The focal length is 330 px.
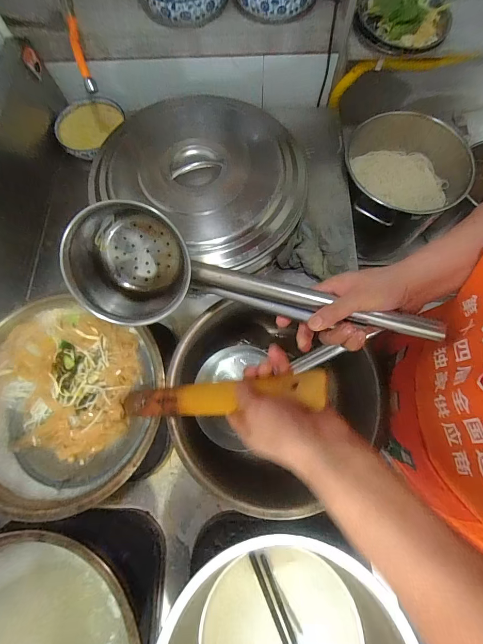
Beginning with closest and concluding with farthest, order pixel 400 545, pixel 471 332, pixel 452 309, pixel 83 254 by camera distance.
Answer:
pixel 400 545
pixel 471 332
pixel 452 309
pixel 83 254

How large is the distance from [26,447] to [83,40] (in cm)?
86.5

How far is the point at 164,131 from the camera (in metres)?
0.716

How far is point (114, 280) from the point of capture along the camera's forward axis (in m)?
0.471

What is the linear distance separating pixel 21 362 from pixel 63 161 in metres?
0.510

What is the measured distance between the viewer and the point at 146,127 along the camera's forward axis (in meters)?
0.700

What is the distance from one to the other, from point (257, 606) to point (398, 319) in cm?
49.9

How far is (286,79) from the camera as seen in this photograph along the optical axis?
821mm

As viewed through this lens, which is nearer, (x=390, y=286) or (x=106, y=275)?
(x=390, y=286)

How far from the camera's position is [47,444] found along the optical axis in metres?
0.539

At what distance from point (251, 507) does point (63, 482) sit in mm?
277

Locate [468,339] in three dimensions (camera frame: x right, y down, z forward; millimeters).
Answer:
(229, 14, 334)

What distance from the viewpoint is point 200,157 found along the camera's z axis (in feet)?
2.174

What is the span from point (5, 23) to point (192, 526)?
3.562 ft

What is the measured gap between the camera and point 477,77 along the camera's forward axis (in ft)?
3.174

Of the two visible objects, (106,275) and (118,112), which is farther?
(118,112)

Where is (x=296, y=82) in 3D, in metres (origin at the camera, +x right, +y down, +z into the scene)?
(0.151, -0.670, 0.833)

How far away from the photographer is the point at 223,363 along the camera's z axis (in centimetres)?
62.5

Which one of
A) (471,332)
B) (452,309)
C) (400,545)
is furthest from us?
(452,309)

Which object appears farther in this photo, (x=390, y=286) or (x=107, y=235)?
(x=107, y=235)

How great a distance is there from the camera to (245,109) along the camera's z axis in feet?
2.355

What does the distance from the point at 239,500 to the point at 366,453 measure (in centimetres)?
25.1

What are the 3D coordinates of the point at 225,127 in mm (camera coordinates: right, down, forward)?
(-40, -471, 735)
